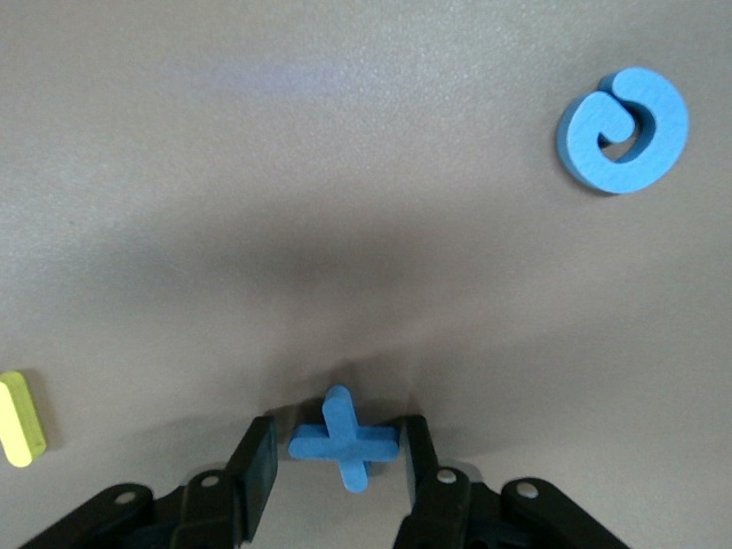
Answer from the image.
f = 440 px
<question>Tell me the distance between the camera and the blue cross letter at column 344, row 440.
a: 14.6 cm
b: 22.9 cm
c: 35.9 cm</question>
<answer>a</answer>
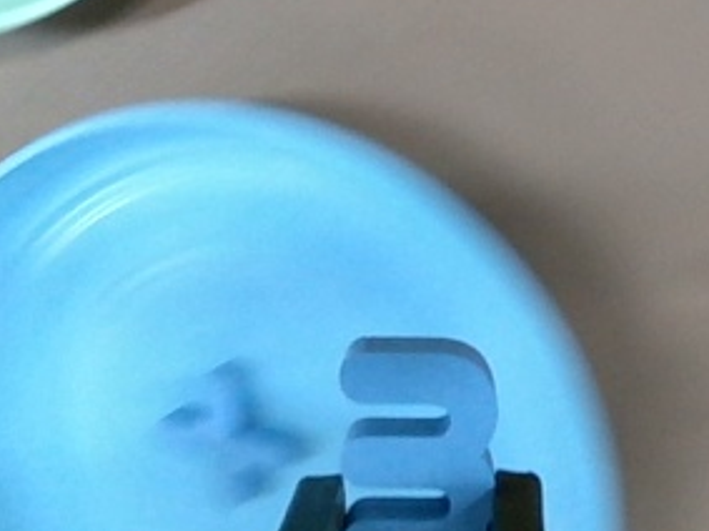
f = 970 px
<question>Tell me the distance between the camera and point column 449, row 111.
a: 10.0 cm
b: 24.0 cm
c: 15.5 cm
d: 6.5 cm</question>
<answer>b</answer>
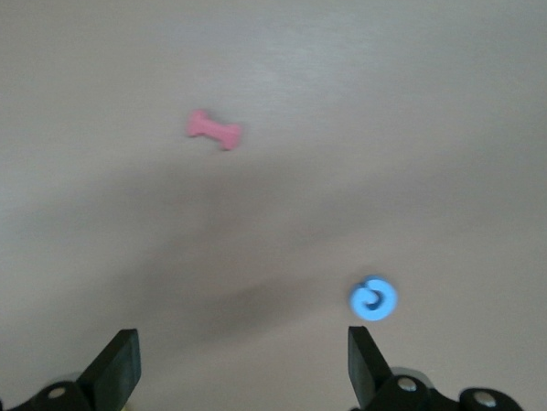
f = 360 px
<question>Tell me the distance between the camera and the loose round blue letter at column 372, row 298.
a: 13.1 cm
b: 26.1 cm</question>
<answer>b</answer>
